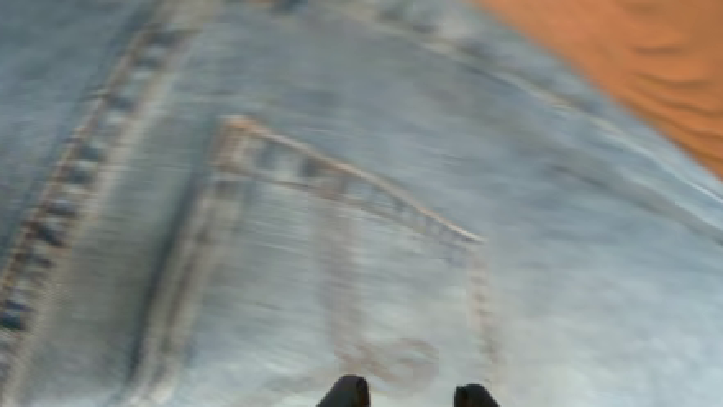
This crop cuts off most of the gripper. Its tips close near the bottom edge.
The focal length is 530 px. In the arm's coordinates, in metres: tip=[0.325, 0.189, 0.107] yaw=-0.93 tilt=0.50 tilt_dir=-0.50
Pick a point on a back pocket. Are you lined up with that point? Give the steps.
Back pocket: at (323, 279)
Where the gripper would land: (270, 233)
Offset right in the picture ≈ 0.020 m
Offset up in the picture ≈ -0.021 m
Picture right, in the arm's axes = (cos(yaw), sin(yaw)) = (cos(-0.93), sin(-0.93)) = (0.598, -0.802)
Picture up, in the arm's axes = (-sin(yaw), cos(yaw)) = (0.802, 0.598)
Move = offset right × picture right + offset up × picture up = 0.020 × (0.598, -0.802) + (-0.021) × (0.802, 0.598) = (-0.005, -0.029) m
Goal = tip + move = (0.325, 0.189) + (-0.005, -0.029) = (0.320, 0.160) m
Length of the move = √((-0.005)² + (-0.029)²) = 0.029 m
Lined up (within 0.02 m)? 0.029 ≥ 0.02, so no
